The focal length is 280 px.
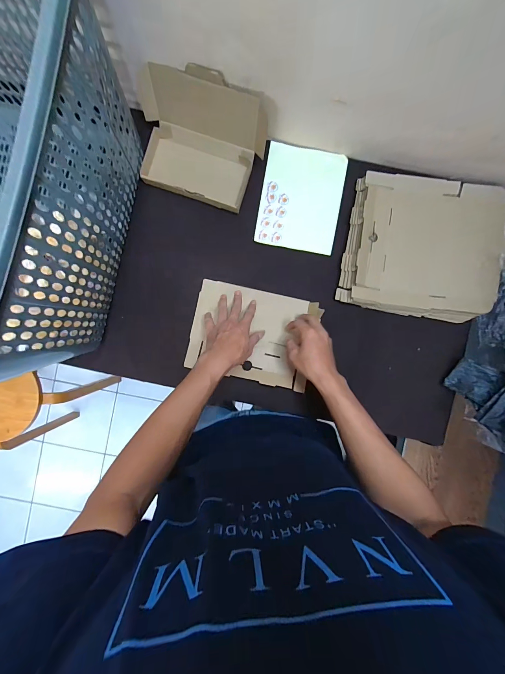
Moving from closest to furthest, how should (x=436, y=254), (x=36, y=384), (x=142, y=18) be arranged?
(x=142, y=18) < (x=436, y=254) < (x=36, y=384)

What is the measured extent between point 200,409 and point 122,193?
0.398 meters

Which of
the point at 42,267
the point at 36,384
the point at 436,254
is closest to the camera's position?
the point at 42,267

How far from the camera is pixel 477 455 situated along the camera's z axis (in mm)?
919

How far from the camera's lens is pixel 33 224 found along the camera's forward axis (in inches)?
12.13

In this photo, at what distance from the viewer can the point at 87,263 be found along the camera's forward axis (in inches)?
16.71

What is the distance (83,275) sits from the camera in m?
0.423

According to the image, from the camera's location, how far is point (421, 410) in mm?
597

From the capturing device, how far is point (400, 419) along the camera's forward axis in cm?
59.0

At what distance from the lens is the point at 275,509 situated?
240 millimetres

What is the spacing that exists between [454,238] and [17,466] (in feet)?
6.440

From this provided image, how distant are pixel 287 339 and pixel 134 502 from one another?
35.3 centimetres

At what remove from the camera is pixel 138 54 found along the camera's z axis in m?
0.451

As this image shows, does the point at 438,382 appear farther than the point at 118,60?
Yes

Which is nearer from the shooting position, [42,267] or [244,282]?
[42,267]

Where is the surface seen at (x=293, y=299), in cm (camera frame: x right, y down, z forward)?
(8.6, -7.7, 58.2)

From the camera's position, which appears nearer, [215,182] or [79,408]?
[215,182]

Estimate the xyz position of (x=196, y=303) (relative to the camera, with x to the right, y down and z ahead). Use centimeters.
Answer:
(-11.8, -7.1, 58.9)

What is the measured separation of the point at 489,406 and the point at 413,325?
0.192m

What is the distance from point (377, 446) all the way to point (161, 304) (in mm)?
473

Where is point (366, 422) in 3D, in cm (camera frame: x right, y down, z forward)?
(17.2, 12.9, 42.2)

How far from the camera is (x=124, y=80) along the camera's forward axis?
1.701 feet

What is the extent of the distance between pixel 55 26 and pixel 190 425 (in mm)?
452
